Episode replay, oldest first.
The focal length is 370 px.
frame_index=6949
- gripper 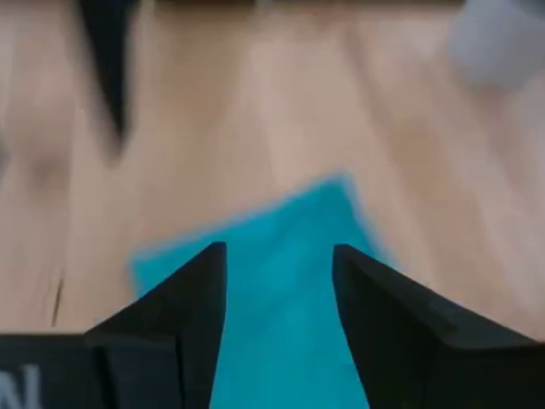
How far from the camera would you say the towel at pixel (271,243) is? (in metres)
About 0.242m.
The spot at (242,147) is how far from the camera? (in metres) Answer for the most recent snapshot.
About 0.278m.
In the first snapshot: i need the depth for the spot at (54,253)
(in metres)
About 0.211m.
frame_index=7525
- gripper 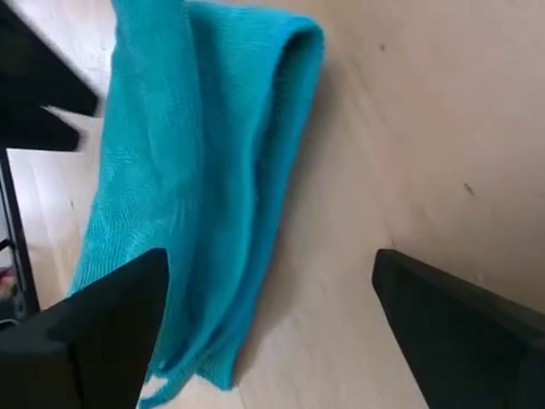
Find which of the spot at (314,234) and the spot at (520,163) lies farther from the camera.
The spot at (314,234).
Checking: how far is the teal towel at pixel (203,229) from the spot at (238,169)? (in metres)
About 0.024m.
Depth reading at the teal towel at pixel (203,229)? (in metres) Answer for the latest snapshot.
About 0.123m.
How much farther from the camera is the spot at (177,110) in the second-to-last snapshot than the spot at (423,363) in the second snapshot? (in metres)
0.195m.
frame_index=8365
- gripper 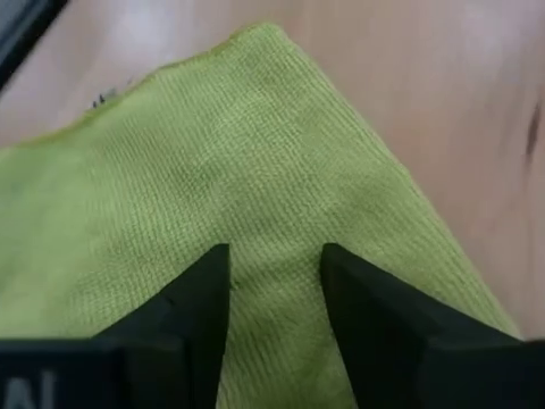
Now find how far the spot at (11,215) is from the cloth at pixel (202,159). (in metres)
About 0.090m.
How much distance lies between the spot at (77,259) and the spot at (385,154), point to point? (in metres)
About 0.122m.
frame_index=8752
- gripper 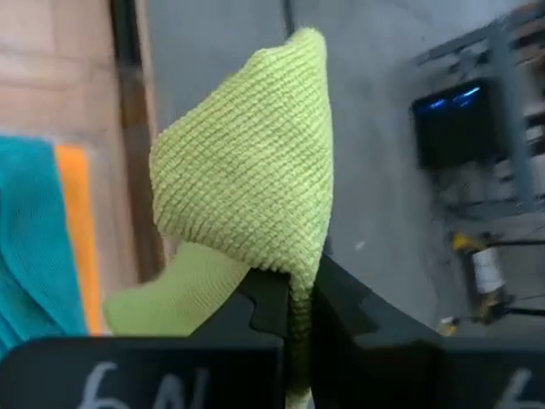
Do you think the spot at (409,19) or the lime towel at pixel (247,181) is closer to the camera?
The lime towel at pixel (247,181).
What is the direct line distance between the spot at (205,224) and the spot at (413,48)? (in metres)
About 2.769m.
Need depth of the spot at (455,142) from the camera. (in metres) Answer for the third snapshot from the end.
About 0.084m.
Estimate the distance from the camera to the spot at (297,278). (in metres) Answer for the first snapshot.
About 0.234m.
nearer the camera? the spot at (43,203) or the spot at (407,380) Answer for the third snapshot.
The spot at (407,380).
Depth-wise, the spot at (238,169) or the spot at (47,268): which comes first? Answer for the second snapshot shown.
The spot at (238,169).
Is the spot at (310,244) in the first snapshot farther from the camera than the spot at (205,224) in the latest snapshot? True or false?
True.
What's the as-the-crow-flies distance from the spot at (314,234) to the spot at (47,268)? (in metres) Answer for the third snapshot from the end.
About 0.193m.
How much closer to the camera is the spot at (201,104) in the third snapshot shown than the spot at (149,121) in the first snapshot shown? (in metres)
0.118m.
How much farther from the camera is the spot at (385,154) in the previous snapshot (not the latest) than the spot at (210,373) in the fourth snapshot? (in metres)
0.098m.
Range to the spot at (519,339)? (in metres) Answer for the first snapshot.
About 0.064m.
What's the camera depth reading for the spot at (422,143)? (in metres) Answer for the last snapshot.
About 2.361m.
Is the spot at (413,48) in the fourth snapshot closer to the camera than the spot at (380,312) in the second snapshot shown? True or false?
False.
